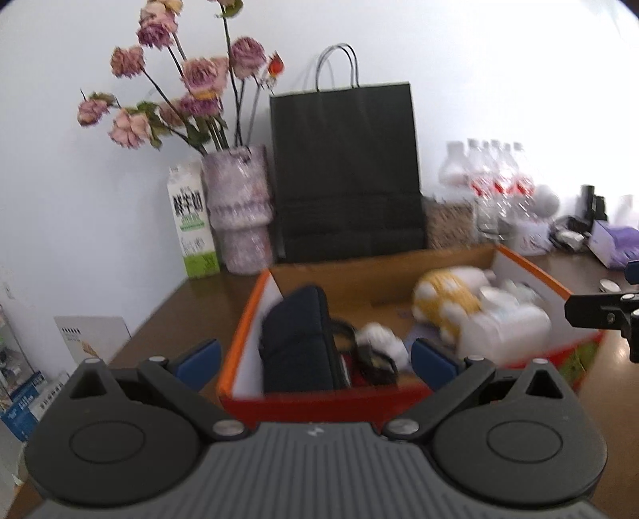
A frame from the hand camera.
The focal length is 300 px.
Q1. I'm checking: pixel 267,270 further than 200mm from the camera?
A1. Yes

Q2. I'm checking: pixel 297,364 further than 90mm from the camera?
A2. Yes

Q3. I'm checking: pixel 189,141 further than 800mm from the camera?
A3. No

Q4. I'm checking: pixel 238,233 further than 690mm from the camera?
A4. No

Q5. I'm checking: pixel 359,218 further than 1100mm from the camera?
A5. No

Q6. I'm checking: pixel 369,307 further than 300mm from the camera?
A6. Yes

